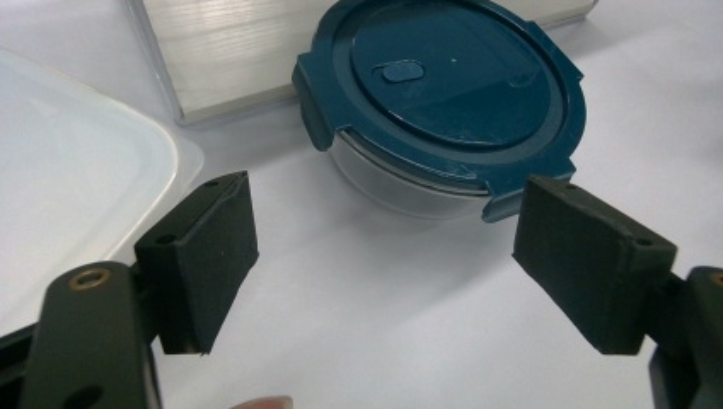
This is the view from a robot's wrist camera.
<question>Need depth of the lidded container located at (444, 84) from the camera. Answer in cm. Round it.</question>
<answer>18</answer>
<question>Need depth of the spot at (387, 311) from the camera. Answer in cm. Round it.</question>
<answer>19</answer>
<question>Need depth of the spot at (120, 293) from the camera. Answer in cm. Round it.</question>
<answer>6</answer>
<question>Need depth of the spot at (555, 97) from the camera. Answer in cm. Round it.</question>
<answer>20</answer>
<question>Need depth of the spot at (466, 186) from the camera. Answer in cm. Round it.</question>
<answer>16</answer>
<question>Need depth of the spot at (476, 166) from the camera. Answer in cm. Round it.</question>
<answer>16</answer>
